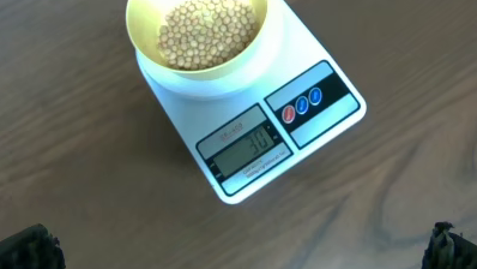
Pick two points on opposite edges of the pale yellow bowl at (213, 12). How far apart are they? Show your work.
True size ≈ 11.8 cm
Edge pixels: (126, 12), (267, 12)
Apparent size = 267 − 126 = 141 px
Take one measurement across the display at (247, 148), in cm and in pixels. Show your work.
True size ≈ 5.2 cm
Edge pixels: (218, 168), (268, 135)
Apparent size = √((268 − 218)² + (168 − 135)²) = 60 px
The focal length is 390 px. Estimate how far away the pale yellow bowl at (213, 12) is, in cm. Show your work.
Distance from the camera = focal length × true size / apparent size = 390 × 11.8 / 141 = 32.6 cm
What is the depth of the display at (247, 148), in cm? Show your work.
Distance from the camera = focal length × true size / apparent size = 390 × 5.2 / 60 = 33.8 cm
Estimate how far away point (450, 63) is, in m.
0.360
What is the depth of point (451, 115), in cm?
34.4
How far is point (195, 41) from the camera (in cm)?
34.2
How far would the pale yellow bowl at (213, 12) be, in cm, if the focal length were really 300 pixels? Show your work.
Distance from the camera = focal length × true size / apparent size = 300 × 11.8 / 141 = 25.1 cm
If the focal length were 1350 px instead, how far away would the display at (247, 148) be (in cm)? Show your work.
Distance from the camera = focal length × true size / apparent size = 1350 × 5.2 / 60 = 117.0 cm
